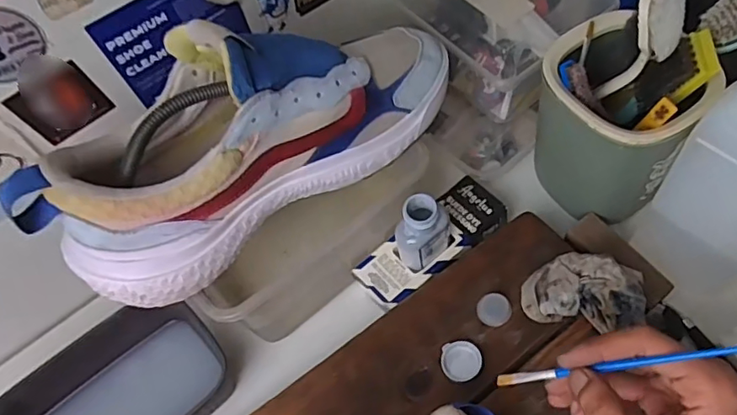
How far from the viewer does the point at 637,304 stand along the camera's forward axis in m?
0.390

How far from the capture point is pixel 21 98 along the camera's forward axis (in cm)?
41.2

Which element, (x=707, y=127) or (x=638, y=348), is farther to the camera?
(x=707, y=127)

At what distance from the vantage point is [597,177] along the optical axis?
1.423ft

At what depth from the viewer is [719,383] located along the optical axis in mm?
253

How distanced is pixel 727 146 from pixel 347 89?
25.5cm

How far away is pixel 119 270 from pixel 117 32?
0.162 metres

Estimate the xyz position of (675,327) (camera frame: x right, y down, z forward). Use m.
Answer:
(0.266, 0.104, 0.437)

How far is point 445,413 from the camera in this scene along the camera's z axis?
1.064 ft

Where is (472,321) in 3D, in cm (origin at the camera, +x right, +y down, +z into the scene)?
(8.5, 9.2, 43.3)

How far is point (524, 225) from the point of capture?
469 millimetres

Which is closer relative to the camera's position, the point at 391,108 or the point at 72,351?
the point at 391,108

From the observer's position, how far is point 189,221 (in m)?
0.381

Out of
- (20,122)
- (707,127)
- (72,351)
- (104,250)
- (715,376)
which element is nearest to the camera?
(715,376)

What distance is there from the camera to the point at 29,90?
0.408 meters

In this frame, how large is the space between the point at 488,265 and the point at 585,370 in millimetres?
169

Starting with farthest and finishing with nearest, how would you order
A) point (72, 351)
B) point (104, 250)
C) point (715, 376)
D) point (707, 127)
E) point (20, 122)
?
point (72, 351) > point (20, 122) > point (104, 250) > point (707, 127) > point (715, 376)

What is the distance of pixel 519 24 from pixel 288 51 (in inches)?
10.08

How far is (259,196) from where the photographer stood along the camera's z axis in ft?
1.332

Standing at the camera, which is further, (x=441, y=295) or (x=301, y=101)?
(x=441, y=295)

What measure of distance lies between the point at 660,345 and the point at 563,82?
217mm

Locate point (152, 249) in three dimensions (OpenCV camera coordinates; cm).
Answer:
(-13.3, 2.8, 38.2)

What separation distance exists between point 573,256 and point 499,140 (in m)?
0.182
